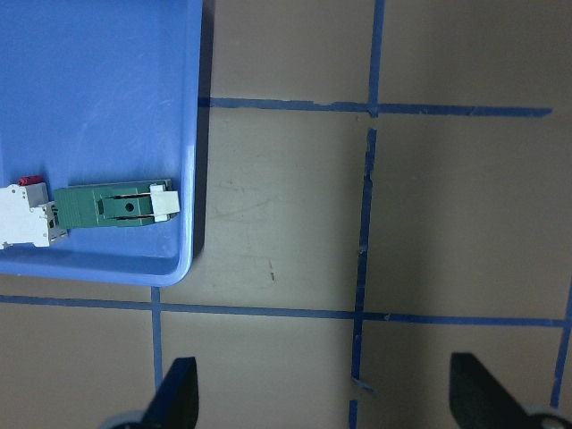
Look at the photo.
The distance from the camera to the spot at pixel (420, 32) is 41.9 cm.
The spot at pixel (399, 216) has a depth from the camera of 45.7 cm.
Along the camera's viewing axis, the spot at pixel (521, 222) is 45.3 cm out.
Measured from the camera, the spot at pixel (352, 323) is 48.5 cm away.
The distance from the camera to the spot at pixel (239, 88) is 43.7 cm.
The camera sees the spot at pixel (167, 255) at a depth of 47.4 cm.
